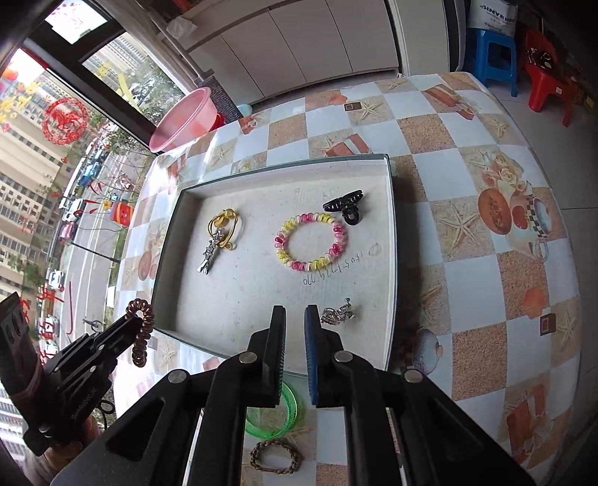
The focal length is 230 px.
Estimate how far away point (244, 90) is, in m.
1.152
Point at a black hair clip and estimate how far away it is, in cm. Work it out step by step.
Location: (345, 205)
Endpoints: (341, 196), (353, 225)
Size in the image = sqrt((353 - 341)^2 + (225 - 196)^2) = 31 px
Physical size ≈ 3.1 cm
Distance = focal length * physical size / size in the image = 230 * 3.1 / 31 = 23.0 cm
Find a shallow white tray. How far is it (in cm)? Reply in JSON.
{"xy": [215, 311], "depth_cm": 26.0}
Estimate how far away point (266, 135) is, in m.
0.331
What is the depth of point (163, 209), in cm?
37.3
